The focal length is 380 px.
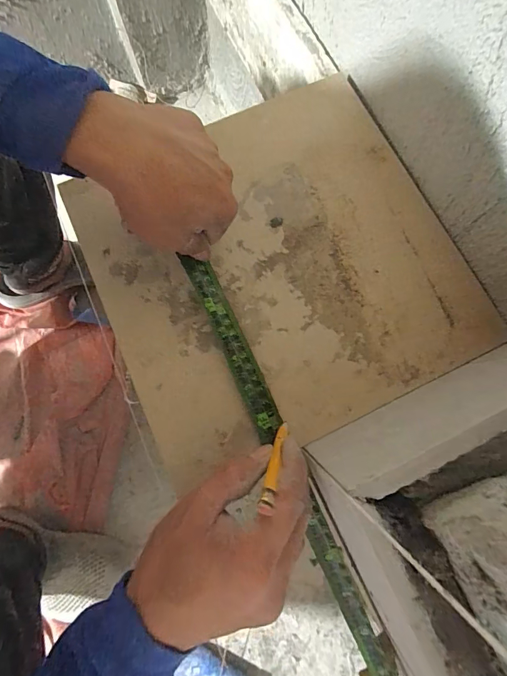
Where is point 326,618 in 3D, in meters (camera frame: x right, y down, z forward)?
(0.113, 0.426, 0.641)

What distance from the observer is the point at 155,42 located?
655 mm

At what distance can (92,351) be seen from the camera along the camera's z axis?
0.700m

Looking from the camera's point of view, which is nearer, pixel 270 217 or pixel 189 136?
pixel 189 136

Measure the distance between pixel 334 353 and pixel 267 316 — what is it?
6.2 cm

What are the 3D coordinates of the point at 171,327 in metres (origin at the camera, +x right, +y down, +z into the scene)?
(-0.068, -0.012, 0.314)

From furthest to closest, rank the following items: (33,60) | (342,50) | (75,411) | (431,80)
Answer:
(75,411), (342,50), (431,80), (33,60)

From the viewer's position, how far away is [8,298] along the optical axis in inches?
26.00

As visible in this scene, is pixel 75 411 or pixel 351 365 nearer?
pixel 351 365

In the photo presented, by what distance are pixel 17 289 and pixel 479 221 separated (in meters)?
0.670

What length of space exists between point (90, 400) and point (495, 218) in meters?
0.654

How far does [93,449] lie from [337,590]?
1.676 feet

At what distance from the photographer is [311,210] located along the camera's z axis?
0.327 metres

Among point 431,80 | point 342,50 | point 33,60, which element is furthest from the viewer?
point 342,50

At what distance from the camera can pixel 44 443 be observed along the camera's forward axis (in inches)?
26.51

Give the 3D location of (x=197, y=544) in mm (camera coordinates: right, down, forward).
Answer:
(-30, 108, 217)

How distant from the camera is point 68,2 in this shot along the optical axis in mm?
575

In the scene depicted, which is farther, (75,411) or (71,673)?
(75,411)

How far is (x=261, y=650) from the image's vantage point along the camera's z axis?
64.0 cm

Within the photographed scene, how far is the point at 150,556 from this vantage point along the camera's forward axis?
0.734 ft

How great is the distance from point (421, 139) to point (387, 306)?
14.7 cm

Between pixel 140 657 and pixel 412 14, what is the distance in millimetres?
442

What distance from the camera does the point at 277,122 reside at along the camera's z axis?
1.103 ft
